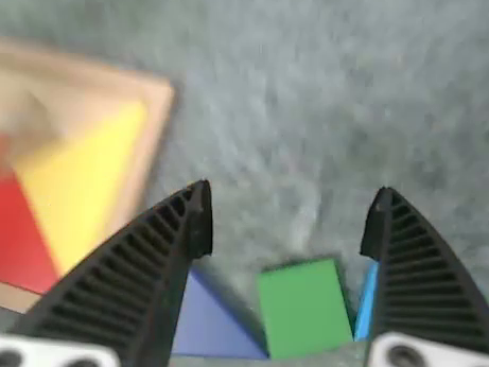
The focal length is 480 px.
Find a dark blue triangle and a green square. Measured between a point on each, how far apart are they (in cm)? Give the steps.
Dark blue triangle: at (207, 326), depth ≈ 22.4 cm
Green square: at (301, 306), depth ≈ 22.0 cm
Offset in the image plane ≈ 4.5 cm
Depth offset = 22.4 - 22.0 = 0.4 cm
Total distance = sqrt(offset in the image plane^2 + depth offset^2) = sqrt(4.5^2 + 0.4^2) = 4.5 cm
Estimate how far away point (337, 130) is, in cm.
24.3
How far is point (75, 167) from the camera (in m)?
0.244
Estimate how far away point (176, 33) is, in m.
0.262
